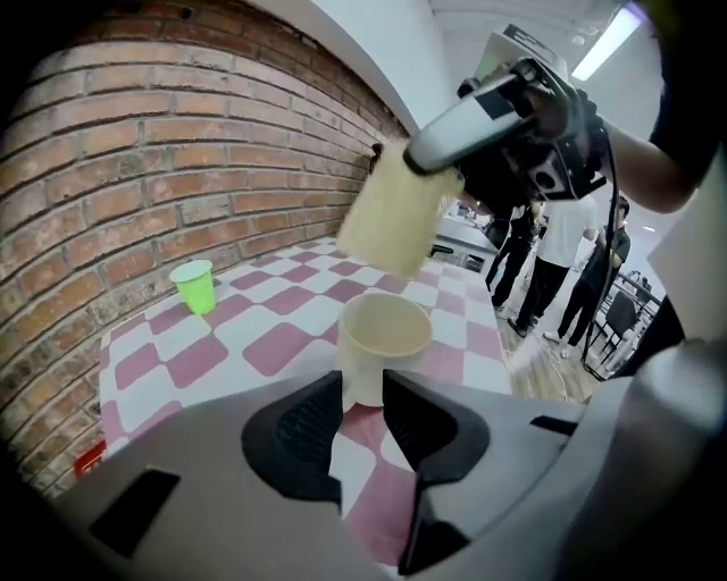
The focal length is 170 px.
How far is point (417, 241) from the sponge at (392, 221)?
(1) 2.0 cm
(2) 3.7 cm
1
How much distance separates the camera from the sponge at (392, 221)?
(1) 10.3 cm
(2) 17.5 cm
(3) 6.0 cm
1
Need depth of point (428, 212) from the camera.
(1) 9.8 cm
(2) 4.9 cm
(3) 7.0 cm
1
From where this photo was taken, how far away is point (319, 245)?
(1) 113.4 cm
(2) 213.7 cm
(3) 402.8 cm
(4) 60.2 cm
4
